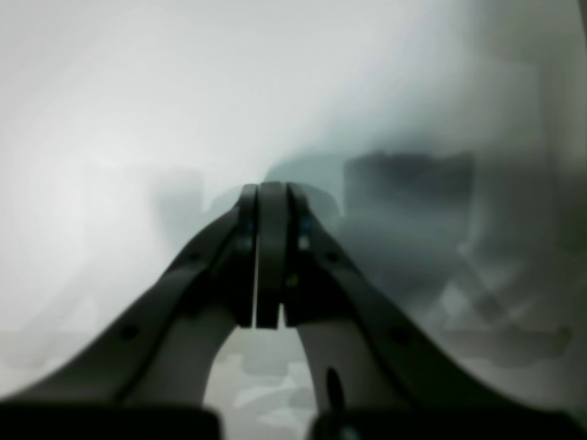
[request] What is the distance between the camera and the surface at x=541, y=252? Measure in millimeters.
[reply] 140 millimeters
[request] What distance separates the surface at x=198, y=152 from the camera? Measure in millimeters.
[reply] 116 millimeters
[request] Looking at this photo, what's the depth of the surface at x=518, y=124? Measure in millimeters.
[reply] 121 millimeters
[request] From the camera, how far is the surface at x=474, y=74? Measure in millimeters.
[reply] 114 millimeters
